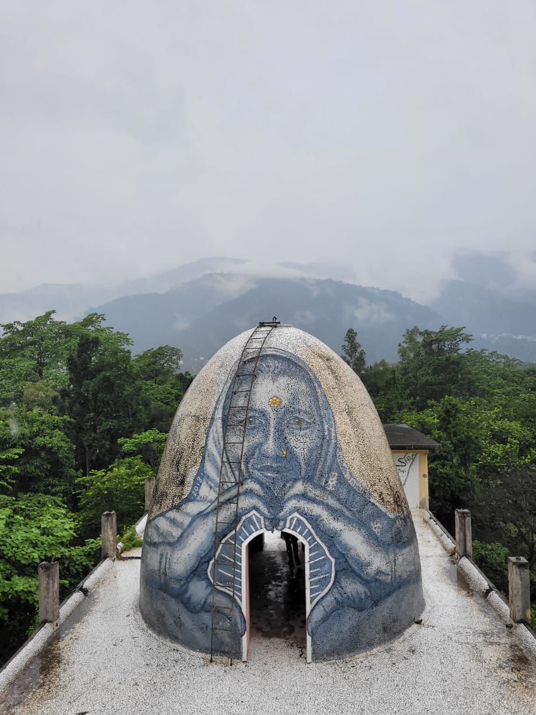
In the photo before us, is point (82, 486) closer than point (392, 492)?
No

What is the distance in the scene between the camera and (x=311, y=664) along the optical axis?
989 centimetres

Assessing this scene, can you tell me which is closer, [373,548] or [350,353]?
[373,548]

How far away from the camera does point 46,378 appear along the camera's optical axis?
3717 cm

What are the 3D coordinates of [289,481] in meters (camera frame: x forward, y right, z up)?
(10.13, 0.42, -2.42)

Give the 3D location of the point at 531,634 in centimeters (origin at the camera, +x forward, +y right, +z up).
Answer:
(1035, 521, -548)

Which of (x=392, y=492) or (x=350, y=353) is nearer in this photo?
(x=392, y=492)

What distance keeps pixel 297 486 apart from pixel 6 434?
18.3m

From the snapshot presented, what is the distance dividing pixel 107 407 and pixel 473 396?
30.1 meters

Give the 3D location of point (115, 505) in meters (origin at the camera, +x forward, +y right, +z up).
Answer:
(22.95, -6.71, -6.51)

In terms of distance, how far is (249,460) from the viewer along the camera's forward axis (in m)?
10.3

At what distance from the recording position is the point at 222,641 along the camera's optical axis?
9959 mm

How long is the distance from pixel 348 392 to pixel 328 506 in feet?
8.32

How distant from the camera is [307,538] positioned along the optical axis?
9927 millimetres

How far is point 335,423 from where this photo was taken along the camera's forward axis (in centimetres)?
1061

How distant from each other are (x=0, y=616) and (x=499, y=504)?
60.1ft

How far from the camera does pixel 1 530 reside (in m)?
14.6

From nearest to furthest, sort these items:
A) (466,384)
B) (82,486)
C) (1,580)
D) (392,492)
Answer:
(392,492) < (1,580) < (82,486) < (466,384)

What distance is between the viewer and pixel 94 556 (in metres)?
21.0

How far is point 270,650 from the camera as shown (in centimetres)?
1038

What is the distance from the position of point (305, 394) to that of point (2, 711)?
769 cm

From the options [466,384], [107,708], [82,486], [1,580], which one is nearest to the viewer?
[107,708]

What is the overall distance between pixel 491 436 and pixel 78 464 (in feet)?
79.1
